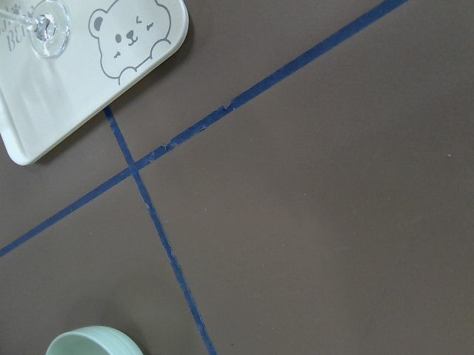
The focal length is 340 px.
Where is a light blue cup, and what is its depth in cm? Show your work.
Location: (92, 336)
Edges: (53, 340), (132, 340)
Size in pixels = 132 - 53 = 79 px
True size ≈ 8.6 cm
Depth = focal length · true size / size in pixels = 340 · 8.6 / 79 = 37.0 cm
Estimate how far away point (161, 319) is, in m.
0.385
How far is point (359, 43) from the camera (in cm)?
27.7
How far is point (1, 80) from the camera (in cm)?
46.1
